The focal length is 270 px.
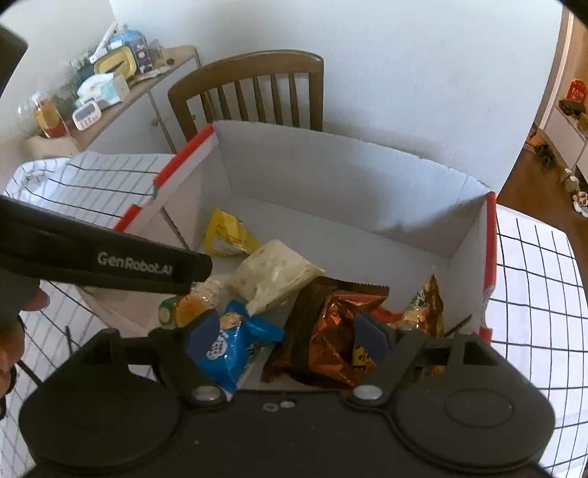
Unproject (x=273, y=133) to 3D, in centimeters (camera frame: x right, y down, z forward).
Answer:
(-1.3, -10.9, 23.9)

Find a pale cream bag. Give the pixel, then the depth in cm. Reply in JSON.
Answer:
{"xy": [274, 270], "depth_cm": 22.2}

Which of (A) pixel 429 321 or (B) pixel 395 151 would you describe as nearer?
(A) pixel 429 321

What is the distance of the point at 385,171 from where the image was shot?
21.9 centimetres

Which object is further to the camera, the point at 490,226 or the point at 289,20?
the point at 289,20

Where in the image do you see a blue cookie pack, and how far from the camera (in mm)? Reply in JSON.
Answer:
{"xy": [232, 341], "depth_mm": 194}

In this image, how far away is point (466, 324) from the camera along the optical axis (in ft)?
0.491

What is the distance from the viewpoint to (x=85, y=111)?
1.626 ft

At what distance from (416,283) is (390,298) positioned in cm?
3.3

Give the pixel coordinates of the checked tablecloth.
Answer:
(532,275)

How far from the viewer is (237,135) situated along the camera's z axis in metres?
0.255

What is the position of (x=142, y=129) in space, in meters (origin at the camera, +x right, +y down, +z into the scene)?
(-0.420, -0.349, 0.655)

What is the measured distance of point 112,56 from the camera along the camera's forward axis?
577 mm

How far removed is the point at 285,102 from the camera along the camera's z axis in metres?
0.776

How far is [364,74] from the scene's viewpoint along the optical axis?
0.752 meters

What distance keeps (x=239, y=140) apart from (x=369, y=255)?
0.584 feet

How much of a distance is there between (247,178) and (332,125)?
803 mm

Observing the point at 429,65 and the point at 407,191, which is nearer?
the point at 407,191

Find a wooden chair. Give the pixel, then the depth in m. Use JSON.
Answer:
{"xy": [253, 84], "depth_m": 0.703}

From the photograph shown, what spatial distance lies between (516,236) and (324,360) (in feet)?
0.986

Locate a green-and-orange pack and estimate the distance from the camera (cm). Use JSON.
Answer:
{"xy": [183, 306], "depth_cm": 22.5}

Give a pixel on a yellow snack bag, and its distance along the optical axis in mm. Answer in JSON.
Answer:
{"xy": [227, 234], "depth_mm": 259}

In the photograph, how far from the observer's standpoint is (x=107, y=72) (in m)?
0.590
